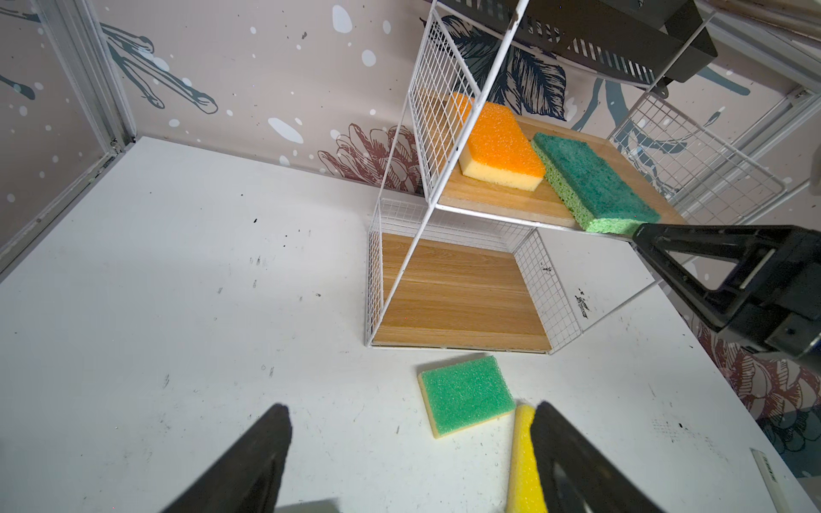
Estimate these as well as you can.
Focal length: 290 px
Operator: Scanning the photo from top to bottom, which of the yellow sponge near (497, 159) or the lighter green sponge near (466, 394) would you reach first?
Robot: the yellow sponge
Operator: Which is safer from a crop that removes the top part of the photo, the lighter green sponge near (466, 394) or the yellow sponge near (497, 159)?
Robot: the lighter green sponge
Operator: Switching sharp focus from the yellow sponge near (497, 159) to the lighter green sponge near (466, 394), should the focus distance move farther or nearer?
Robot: farther
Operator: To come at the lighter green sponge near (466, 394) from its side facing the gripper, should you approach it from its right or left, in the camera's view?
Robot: left
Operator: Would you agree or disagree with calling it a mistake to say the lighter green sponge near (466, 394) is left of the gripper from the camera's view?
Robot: agree
